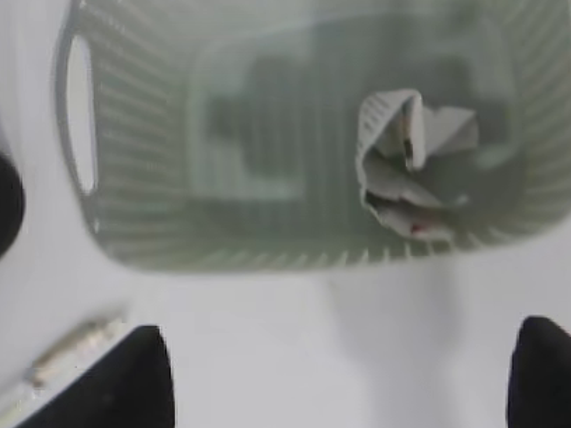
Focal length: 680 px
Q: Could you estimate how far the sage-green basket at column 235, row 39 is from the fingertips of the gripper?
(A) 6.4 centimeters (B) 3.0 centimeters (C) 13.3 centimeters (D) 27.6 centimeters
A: D
